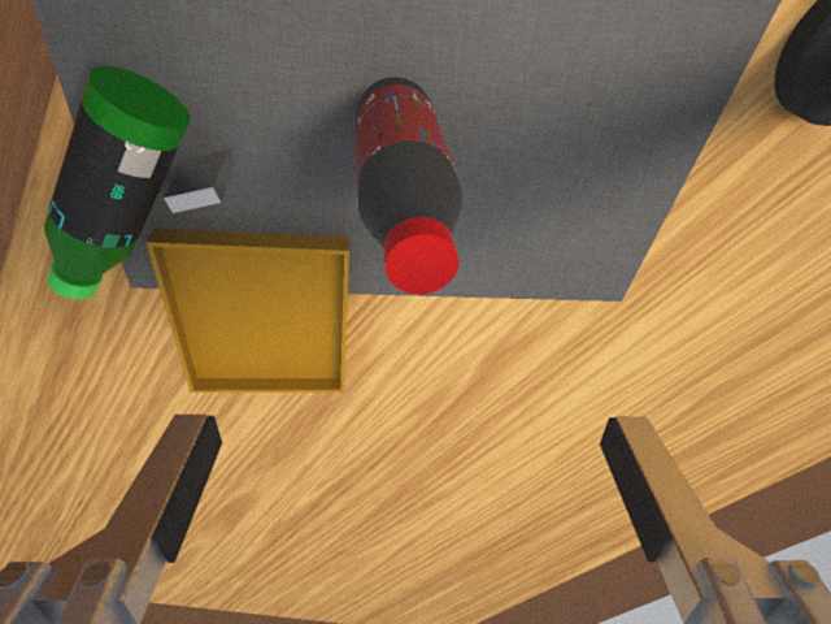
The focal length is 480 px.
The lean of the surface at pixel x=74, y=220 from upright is 74 degrees.
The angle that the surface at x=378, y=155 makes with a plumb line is 0 degrees.
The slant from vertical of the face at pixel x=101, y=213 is 79 degrees.
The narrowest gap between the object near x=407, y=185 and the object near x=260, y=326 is 7 centimetres.
